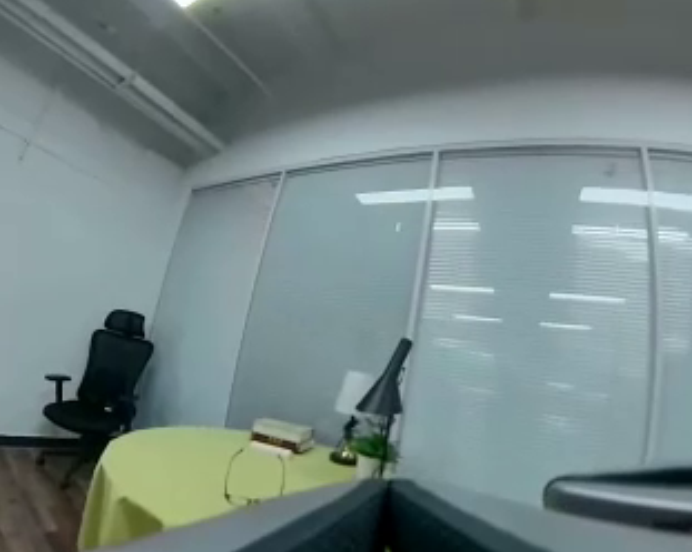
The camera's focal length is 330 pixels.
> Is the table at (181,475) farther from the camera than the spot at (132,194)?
Nope.
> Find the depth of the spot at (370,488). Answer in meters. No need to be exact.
0.09
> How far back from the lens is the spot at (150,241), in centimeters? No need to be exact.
280
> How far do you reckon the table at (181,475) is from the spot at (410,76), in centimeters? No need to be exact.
257
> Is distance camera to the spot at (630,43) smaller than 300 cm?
Yep.
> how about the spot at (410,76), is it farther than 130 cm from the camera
Yep.
